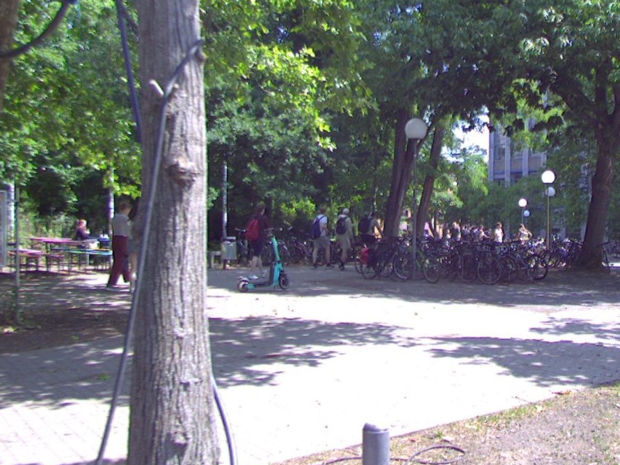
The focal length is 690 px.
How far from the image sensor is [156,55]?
2496mm

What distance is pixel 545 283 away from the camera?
54.3 feet

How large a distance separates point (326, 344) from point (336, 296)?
17.0 ft

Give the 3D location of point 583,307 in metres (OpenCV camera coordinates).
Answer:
(4.67, 1.24, 11.31)

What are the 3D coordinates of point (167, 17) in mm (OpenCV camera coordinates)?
(-486, -721, 2503)

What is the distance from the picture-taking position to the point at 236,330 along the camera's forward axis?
8.77 meters

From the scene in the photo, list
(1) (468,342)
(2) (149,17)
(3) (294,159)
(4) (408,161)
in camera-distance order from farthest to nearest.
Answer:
(4) (408,161), (3) (294,159), (1) (468,342), (2) (149,17)

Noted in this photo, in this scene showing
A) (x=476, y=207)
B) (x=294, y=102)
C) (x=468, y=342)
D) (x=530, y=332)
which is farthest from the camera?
(x=476, y=207)

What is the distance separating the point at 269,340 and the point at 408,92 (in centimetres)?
1402

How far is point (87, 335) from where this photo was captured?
8.33 m

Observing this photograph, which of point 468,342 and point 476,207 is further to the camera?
point 476,207

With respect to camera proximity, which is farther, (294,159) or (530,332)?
(294,159)

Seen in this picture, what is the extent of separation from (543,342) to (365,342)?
2.12 meters

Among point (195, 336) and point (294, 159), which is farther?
point (294, 159)

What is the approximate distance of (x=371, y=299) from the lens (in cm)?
1246

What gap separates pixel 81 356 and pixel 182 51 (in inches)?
208

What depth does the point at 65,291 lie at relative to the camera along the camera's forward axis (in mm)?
13873

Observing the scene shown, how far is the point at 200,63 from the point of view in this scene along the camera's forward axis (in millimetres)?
2538

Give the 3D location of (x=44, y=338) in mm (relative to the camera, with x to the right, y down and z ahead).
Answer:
(-2914, 1140, 8215)

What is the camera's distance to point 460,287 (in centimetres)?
1534

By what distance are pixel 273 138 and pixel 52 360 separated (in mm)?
18049

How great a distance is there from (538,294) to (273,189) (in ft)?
39.1

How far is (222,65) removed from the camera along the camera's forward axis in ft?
8.27
